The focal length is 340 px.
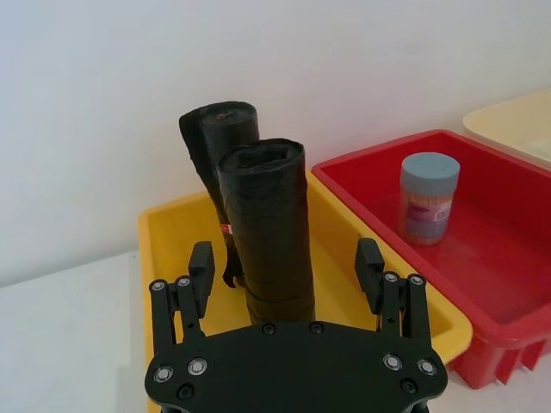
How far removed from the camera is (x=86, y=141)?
1.051 feet

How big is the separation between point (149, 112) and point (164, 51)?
58 millimetres

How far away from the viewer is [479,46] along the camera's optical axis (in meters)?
0.427

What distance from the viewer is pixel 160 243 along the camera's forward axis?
0.345 m

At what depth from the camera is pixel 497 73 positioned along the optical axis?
45.7cm

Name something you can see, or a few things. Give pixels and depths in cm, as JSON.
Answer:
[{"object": "taller roll", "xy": [216, 142], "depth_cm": 24.1}, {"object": "garbage bag", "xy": [265, 223], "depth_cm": 18.0}]

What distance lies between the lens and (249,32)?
319mm

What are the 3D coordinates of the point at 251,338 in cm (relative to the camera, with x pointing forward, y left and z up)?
(11.9, 0.8, -4.6)

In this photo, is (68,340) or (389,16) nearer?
(68,340)

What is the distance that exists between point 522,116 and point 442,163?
0.815 feet

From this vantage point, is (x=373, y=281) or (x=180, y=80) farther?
(x=180, y=80)

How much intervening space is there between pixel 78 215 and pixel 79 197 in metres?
0.023

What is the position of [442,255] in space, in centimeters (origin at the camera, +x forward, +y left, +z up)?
(32.9, -16.3, -4.7)

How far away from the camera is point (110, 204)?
0.366m

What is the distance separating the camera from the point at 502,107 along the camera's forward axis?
439mm

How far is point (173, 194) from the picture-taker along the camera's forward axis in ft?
1.253

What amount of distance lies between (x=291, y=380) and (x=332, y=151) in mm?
344

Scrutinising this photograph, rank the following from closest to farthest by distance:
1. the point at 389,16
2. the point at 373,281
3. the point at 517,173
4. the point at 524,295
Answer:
the point at 373,281
the point at 524,295
the point at 517,173
the point at 389,16
